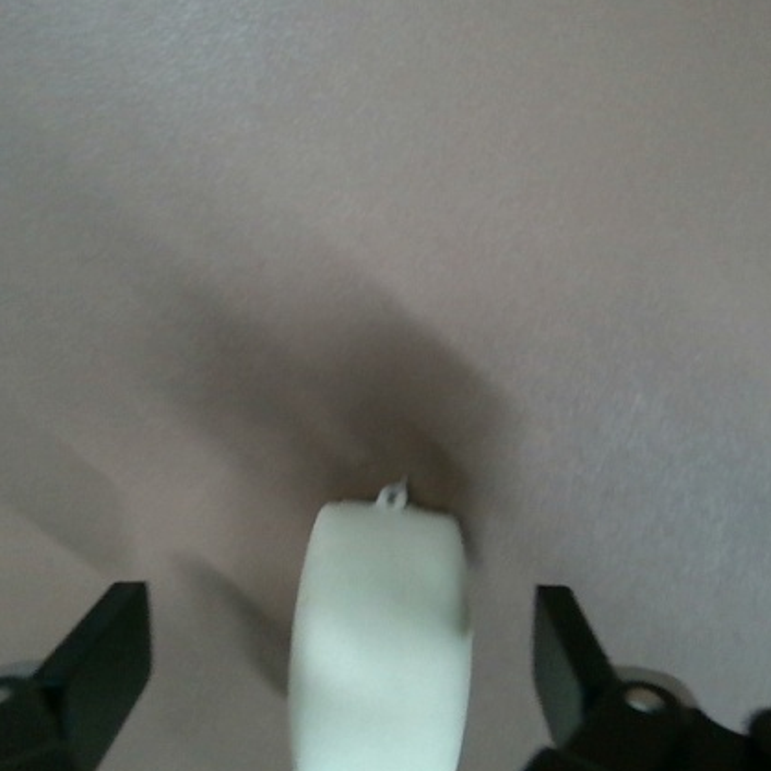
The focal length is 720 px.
**teleop check: sideways distance from claw to the bun near (x=380, y=640)?**
Right by 9 millimetres.

